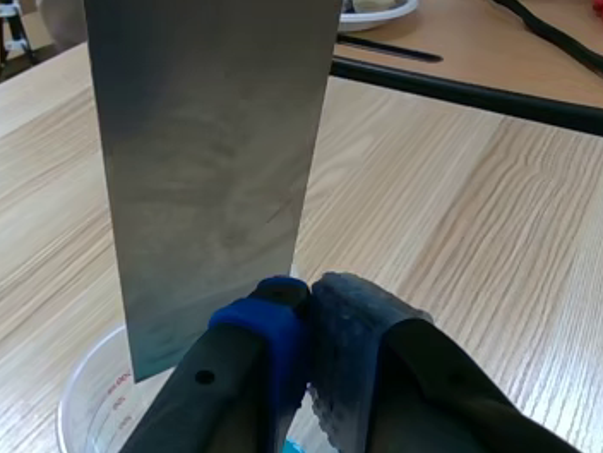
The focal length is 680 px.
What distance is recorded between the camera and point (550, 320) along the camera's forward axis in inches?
14.24

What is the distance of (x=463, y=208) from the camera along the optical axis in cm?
44.3

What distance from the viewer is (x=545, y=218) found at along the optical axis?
0.437m

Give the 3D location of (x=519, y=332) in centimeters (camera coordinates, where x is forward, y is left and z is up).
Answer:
(35.3, -11.3, -5.5)

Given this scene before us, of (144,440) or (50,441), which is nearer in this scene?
(144,440)

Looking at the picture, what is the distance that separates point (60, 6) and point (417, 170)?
2.843ft

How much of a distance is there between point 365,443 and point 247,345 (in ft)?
0.087

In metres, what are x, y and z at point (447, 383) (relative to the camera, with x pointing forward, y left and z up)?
(0.091, -0.020, -0.021)

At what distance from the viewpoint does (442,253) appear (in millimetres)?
405

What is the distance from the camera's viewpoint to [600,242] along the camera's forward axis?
1.374 feet

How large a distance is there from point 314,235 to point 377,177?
0.269 feet

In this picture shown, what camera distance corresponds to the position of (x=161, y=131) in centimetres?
11.6

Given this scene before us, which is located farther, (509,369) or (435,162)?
(435,162)

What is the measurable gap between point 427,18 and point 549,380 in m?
0.487

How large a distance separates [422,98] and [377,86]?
40 mm

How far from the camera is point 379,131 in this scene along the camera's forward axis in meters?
0.527

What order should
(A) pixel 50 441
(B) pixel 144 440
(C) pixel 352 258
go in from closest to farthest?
(B) pixel 144 440
(A) pixel 50 441
(C) pixel 352 258

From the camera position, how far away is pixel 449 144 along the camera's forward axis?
512mm

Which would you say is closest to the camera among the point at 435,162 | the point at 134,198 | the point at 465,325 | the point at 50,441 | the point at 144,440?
the point at 144,440

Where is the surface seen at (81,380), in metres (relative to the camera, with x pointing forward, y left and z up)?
(0.208, 0.070, -0.049)

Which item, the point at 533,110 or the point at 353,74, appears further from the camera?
the point at 353,74

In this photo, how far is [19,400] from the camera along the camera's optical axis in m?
0.302

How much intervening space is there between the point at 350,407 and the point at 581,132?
1.671 feet
